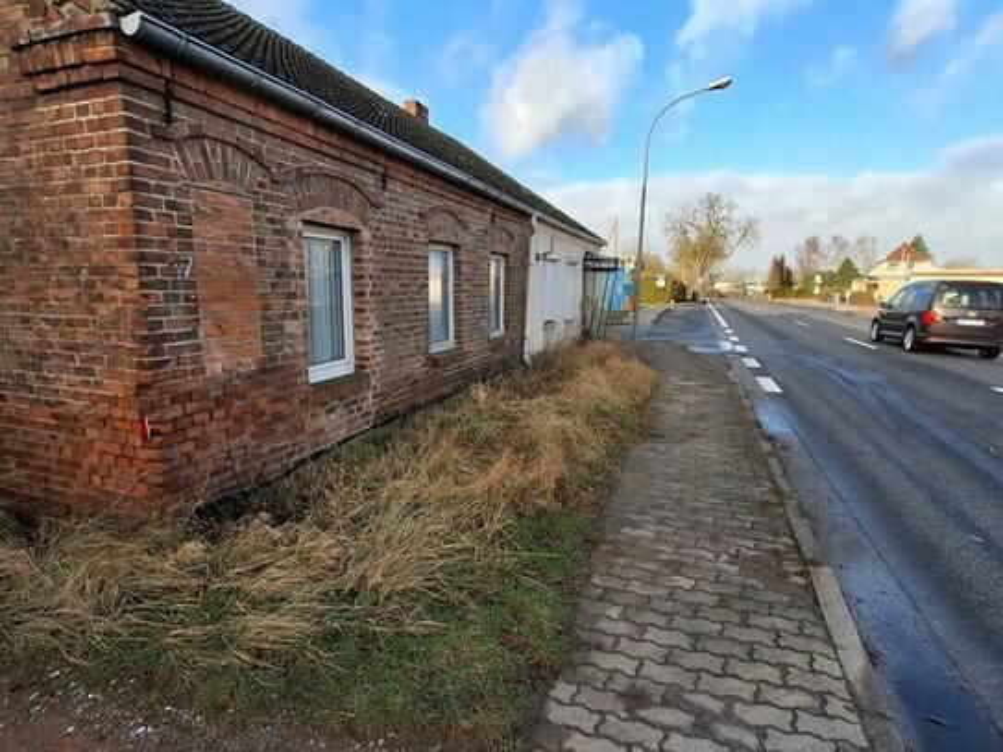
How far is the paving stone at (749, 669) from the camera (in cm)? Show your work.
Endpoints: (724, 668), (781, 674)
Real size ≈ 27.7 cm
Size in the image = √((781 − 724)² + (674 − 668)²) = 57 px
Focal length ≈ 580 px
Depth = focal length × real size / size in the image = 580 × 27.7 / 57 = 281.9 cm
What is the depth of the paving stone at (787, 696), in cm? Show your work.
Endpoints: (761, 697), (820, 699)
Real size ≈ 26.7 cm
Size in the image = √((820 − 761)² + (699 − 697)²) = 59 px
Depth = focal length × real size / size in the image = 580 × 26.7 / 59 = 262.5 cm
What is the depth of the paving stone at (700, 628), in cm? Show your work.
Endpoints: (669, 626), (724, 628)
Real size ≈ 29.7 cm
Size in the image = √((724 − 669)² + (628 − 626)²) = 55 px
Depth = focal length × real size / size in the image = 580 × 29.7 / 55 = 313.2 cm
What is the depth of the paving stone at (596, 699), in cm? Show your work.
Endpoints: (574, 697), (624, 707)
Real size ≈ 22.7 cm
Size in the image = √((624 − 574)² + (707 − 697)²) = 51 px
Depth = focal length × real size / size in the image = 580 × 22.7 / 51 = 258.2 cm
